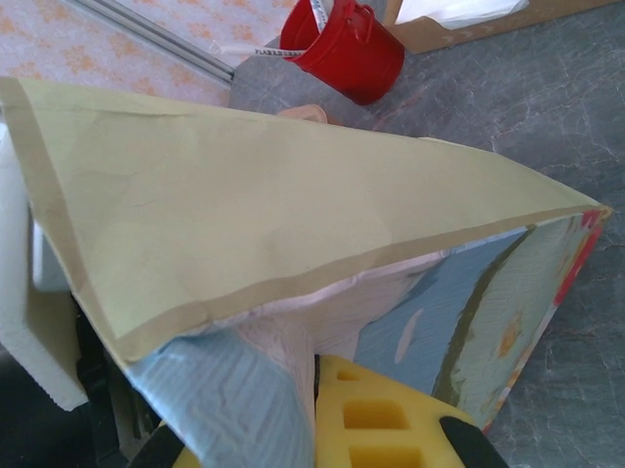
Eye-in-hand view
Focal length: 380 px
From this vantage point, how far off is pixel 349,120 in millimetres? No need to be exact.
502 mm

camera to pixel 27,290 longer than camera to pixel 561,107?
no

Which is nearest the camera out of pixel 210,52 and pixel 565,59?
pixel 565,59

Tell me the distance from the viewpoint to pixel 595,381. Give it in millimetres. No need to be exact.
245 mm

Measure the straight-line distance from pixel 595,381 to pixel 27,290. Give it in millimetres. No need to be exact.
305 mm

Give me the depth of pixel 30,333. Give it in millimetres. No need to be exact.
76 mm

